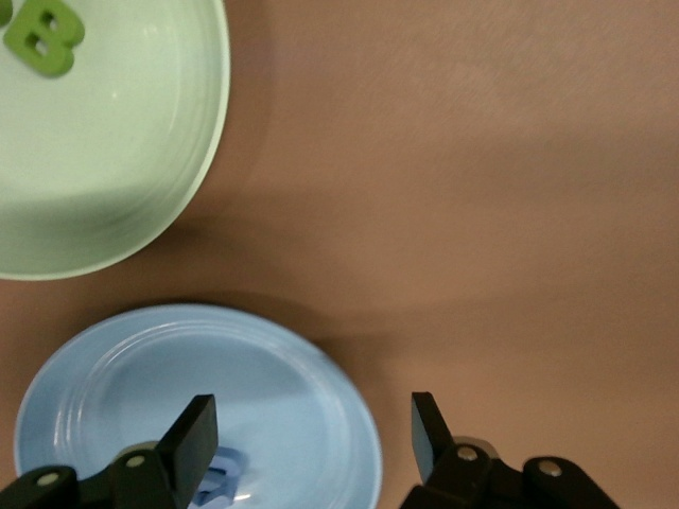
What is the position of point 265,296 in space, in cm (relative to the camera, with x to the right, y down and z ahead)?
(-4.1, 2.2, 22.0)

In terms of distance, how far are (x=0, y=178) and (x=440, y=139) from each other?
21.8 centimetres

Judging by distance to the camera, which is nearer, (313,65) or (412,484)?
(313,65)

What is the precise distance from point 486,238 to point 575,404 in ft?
0.389

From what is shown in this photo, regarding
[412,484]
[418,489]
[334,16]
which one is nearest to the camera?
[418,489]

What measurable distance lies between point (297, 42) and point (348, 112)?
0.039 meters

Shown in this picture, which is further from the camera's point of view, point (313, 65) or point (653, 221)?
point (653, 221)

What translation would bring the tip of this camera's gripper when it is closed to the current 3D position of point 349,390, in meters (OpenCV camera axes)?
(0.015, 0.012, 0.055)

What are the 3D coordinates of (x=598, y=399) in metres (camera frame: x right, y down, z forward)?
(0.151, 0.084, 0.240)

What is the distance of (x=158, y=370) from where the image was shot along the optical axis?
223 millimetres

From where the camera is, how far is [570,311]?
22.5cm

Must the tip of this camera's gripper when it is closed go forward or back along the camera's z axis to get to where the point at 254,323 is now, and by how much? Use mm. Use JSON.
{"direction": "forward", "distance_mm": 47}

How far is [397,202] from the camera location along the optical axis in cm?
20.8

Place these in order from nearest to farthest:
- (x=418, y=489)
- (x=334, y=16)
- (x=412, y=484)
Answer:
(x=418, y=489) < (x=334, y=16) < (x=412, y=484)

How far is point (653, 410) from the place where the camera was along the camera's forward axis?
24.2cm

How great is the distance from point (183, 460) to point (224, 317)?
0.097 m

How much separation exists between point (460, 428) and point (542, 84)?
19.3 cm

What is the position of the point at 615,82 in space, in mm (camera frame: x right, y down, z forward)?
(132, -84, 195)

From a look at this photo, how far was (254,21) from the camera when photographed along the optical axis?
186mm

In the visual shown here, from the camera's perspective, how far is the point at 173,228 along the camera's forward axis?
210 millimetres

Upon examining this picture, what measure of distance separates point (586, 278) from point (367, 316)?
12.0cm

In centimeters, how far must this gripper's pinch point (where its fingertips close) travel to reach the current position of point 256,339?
6.6

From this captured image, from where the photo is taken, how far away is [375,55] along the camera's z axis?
0.191 metres

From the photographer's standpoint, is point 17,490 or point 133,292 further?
point 133,292

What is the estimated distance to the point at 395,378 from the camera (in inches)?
9.19

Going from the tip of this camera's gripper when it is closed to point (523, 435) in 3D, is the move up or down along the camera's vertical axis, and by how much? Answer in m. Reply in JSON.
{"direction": "down", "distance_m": 0.048}

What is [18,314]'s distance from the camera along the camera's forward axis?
0.221m
